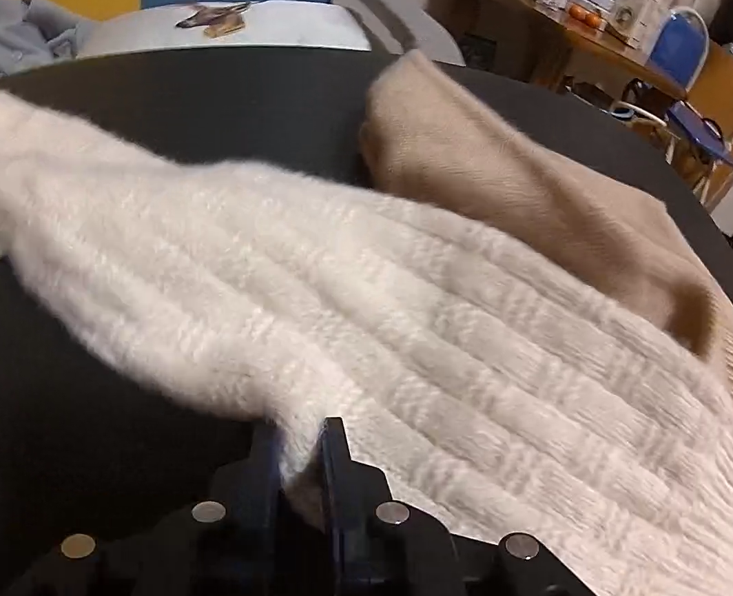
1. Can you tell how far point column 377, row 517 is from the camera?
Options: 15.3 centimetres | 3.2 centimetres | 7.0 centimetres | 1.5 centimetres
7.0 centimetres
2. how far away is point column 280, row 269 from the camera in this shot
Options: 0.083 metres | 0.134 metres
0.134 metres
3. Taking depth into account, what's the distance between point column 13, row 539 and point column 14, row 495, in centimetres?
1.5 centimetres
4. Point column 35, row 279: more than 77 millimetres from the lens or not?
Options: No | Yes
Yes
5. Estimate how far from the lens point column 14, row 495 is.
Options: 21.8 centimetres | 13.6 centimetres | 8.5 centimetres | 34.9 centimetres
8.5 centimetres
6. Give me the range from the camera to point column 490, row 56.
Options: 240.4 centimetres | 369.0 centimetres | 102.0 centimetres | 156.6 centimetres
102.0 centimetres
